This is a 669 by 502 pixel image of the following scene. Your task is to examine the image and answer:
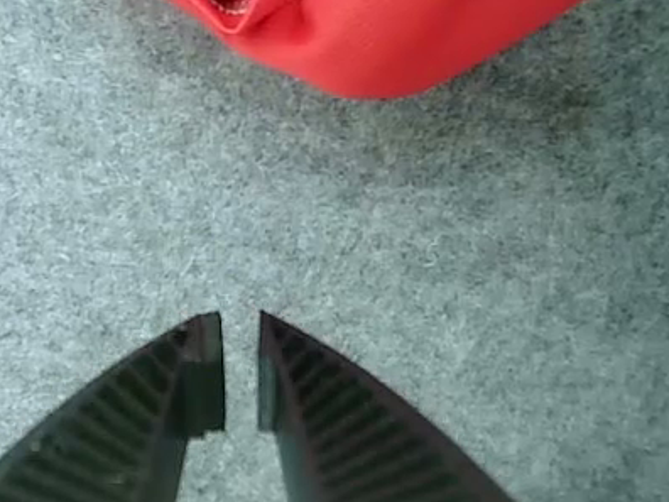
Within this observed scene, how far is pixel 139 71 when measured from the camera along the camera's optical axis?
0.664 ft

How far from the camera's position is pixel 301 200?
215 mm

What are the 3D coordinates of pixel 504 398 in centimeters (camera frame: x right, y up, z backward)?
(5.0, -4.3, -23.4)

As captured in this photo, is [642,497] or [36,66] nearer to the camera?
[36,66]

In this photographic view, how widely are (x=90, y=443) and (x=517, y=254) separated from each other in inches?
5.93

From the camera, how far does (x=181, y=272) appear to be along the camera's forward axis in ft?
0.722

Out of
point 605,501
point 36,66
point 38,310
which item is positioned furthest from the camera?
point 605,501

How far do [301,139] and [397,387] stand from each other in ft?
0.261

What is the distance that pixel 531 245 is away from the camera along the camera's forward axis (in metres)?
0.222

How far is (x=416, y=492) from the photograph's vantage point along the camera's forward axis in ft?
0.313

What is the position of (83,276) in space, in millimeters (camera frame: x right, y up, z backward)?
(-74, -8, -219)

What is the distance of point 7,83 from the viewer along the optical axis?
0.202m

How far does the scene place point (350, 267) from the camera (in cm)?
22.1

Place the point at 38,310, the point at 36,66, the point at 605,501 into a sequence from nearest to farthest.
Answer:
the point at 36,66, the point at 38,310, the point at 605,501

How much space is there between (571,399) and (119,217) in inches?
5.64

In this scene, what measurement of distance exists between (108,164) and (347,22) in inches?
3.36

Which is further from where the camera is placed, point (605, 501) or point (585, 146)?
point (605, 501)

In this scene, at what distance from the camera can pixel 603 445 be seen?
24.2cm

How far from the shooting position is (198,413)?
0.398 ft

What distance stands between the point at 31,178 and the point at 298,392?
0.129 meters

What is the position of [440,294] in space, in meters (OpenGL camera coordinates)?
(0.030, -0.012, -0.224)

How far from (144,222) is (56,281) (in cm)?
3.2
